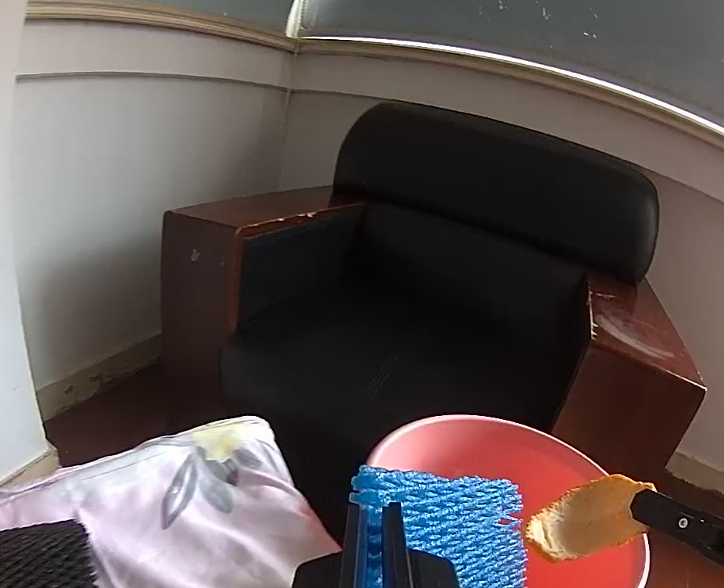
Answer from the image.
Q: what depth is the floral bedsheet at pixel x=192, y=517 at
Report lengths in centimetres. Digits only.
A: 29.0
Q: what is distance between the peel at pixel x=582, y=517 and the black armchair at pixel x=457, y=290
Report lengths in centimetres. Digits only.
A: 86.8
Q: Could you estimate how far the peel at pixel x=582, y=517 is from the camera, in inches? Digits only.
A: 8.9
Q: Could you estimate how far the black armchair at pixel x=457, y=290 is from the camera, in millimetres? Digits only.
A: 1079
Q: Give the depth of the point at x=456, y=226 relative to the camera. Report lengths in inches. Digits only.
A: 44.4
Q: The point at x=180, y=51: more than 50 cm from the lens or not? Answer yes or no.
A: yes
